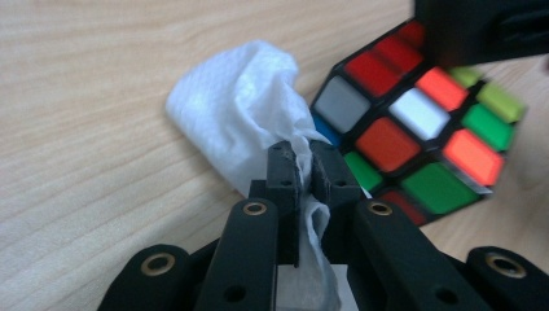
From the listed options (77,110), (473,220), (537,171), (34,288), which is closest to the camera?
(34,288)

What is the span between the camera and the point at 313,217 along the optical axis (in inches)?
2.93

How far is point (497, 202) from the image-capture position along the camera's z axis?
15.5 cm

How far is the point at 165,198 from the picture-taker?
0.11 metres

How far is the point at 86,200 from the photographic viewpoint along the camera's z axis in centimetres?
9.8

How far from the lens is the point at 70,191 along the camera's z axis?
9.8 cm

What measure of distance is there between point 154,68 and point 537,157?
24.4 cm

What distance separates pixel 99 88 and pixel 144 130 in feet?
0.09

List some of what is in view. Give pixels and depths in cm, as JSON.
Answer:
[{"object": "puzzle cube", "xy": [421, 139], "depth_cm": 8.6}, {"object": "white tissue", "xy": [242, 122], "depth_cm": 9.6}]

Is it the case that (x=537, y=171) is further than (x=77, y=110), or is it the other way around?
(x=537, y=171)

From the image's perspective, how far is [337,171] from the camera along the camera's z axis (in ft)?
0.25

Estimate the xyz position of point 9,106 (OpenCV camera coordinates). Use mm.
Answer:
(-101, -19, 106)

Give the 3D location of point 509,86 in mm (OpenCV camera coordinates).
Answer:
(190, -57, 226)

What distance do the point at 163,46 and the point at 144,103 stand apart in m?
0.04

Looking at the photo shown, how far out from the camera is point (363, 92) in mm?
92

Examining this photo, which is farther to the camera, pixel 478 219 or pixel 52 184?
pixel 478 219

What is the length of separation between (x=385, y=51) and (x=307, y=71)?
0.227 ft

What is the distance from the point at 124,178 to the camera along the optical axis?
105mm
